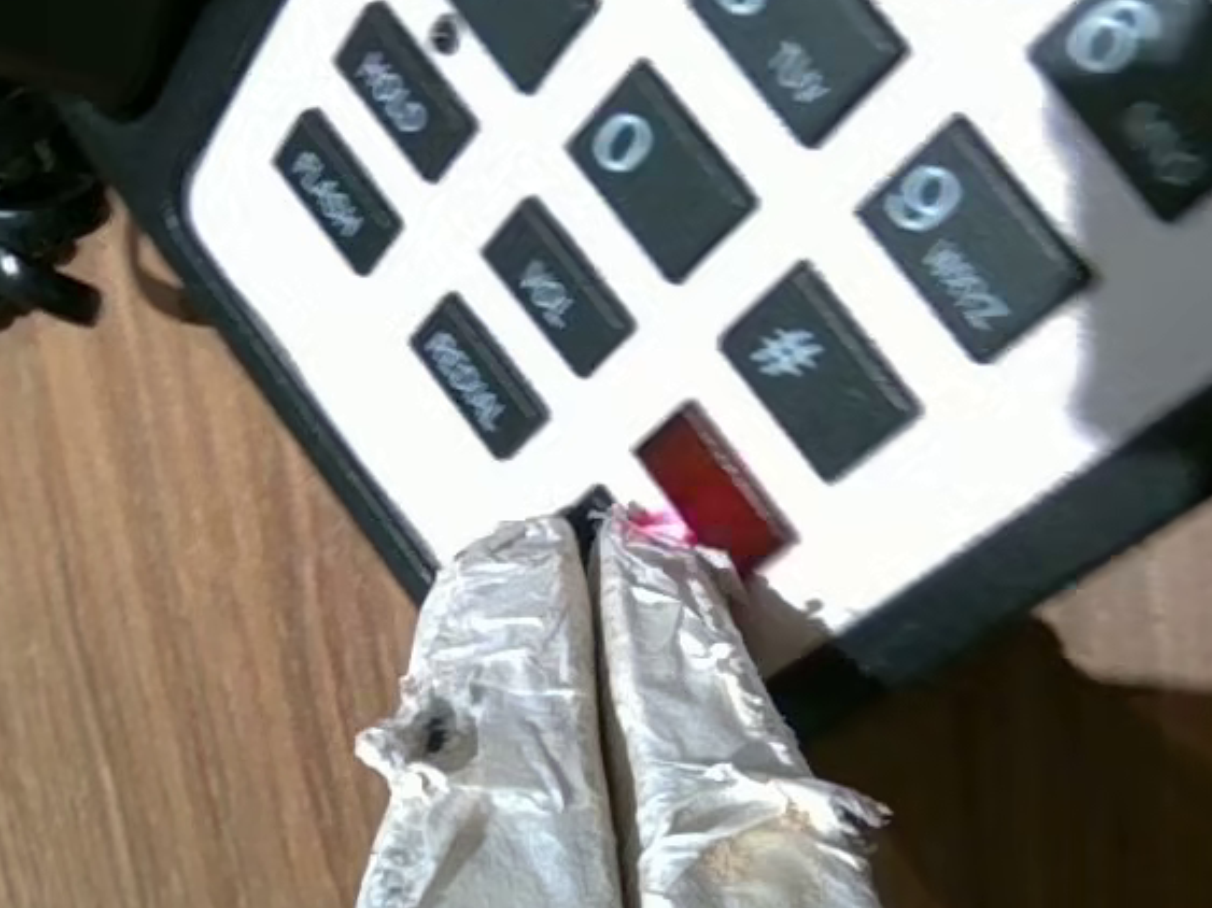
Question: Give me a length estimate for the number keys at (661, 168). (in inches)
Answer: 0.6 inches

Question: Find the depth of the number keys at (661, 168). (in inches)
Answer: 4.2 inches

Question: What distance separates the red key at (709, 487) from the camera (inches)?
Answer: 4.5 inches

